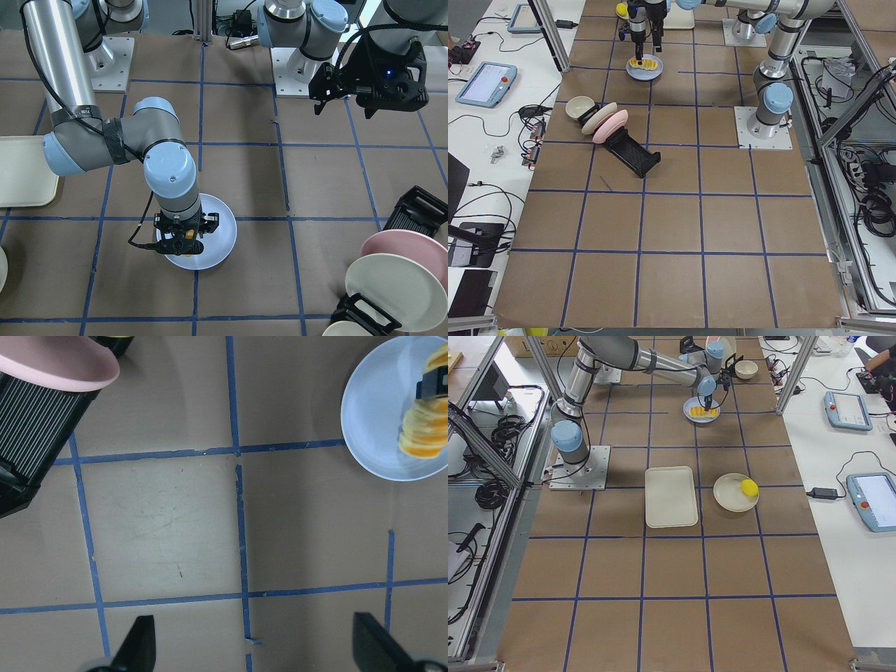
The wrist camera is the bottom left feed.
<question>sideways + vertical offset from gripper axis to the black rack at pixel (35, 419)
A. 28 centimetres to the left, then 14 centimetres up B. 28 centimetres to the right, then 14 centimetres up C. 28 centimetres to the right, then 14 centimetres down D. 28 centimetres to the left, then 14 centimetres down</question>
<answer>A. 28 centimetres to the left, then 14 centimetres up</answer>
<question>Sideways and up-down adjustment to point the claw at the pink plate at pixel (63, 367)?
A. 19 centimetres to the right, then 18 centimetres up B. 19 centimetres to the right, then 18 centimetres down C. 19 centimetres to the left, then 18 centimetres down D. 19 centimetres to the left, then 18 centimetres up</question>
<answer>D. 19 centimetres to the left, then 18 centimetres up</answer>
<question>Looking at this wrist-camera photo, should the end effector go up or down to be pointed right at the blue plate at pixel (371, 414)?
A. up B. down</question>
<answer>A. up</answer>
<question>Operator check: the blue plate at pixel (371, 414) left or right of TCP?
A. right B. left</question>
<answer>A. right</answer>
